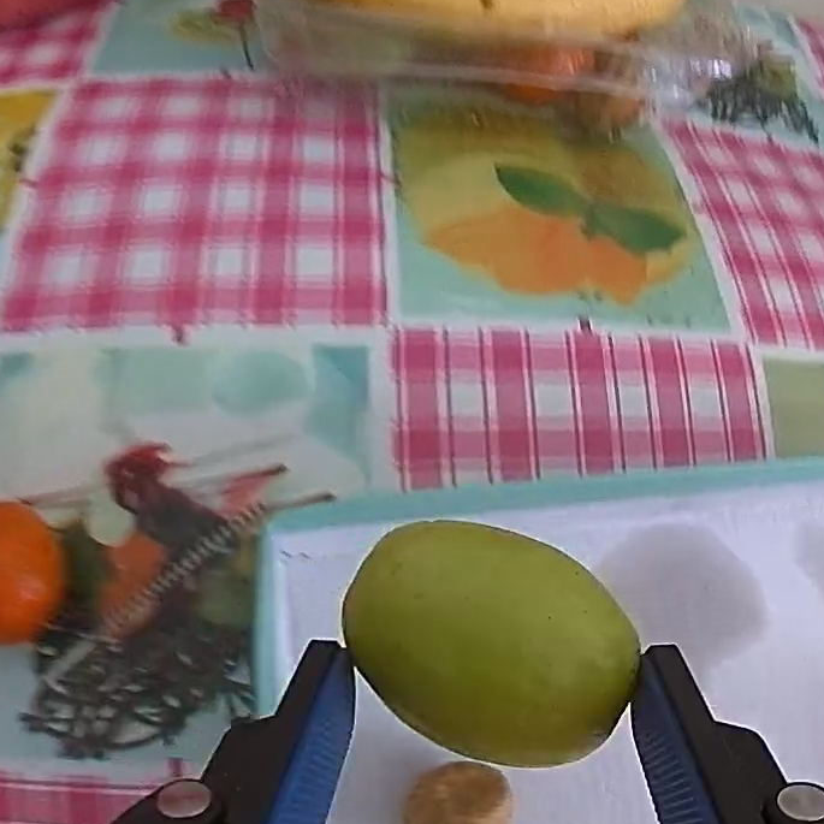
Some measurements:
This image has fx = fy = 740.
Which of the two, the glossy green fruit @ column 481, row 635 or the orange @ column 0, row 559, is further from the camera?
The orange
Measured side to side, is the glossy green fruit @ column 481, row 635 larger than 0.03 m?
Yes
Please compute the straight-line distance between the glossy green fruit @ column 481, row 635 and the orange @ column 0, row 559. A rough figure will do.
About 12 cm
